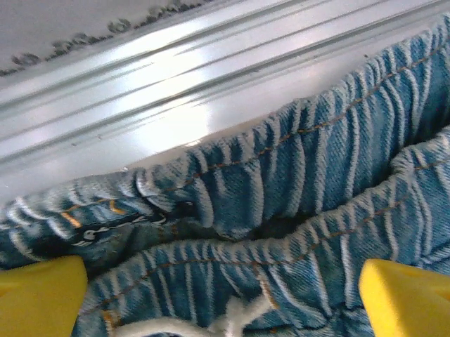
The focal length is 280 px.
Determine the left-right offset of the metal side rail at pixel (176,84) from the fingertips. A rough figure will do. Write numbers in words.
left one inch
If the hand keeps moving straight where it points, how far until the fingertips are level with the metal side rail at pixel (176,84)? A rough figure will do. Write numbers in words.
three inches
